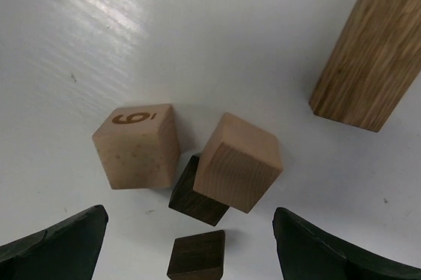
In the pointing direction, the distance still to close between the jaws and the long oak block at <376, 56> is 23 millimetres.
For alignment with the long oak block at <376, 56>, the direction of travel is right.
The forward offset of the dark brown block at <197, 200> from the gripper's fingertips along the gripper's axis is 11 millimetres.
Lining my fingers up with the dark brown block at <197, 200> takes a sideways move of 4 millimetres right.
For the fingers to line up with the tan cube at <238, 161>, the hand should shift 22 millimetres right.
